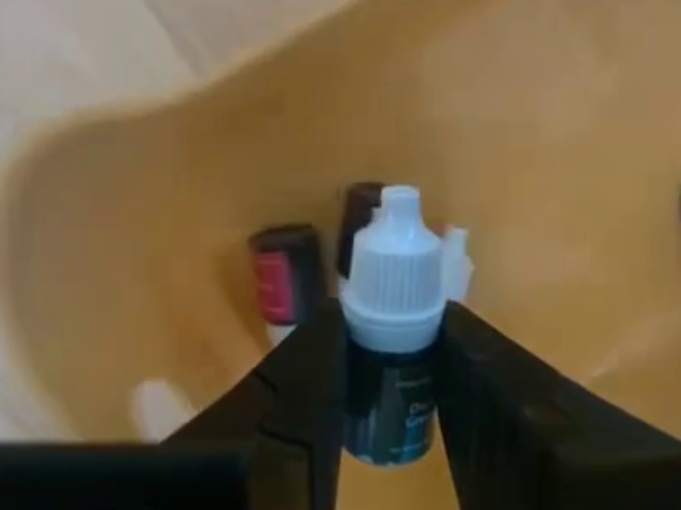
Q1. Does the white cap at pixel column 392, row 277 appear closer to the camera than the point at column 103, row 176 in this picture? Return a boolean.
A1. true

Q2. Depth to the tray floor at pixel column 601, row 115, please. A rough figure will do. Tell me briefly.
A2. Around 151 millimeters.

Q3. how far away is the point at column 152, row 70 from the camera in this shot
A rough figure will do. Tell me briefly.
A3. Approximately 151 millimeters.

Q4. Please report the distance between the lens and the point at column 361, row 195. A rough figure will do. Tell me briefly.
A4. Roughly 147 millimeters from the viewpoint.

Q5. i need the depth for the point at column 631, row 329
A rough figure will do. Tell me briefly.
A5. It's about 169 millimeters away.

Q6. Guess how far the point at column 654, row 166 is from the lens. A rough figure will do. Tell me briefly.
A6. 154 millimeters or so.

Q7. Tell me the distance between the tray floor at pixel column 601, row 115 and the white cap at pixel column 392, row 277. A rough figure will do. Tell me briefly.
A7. Close to 95 millimeters.

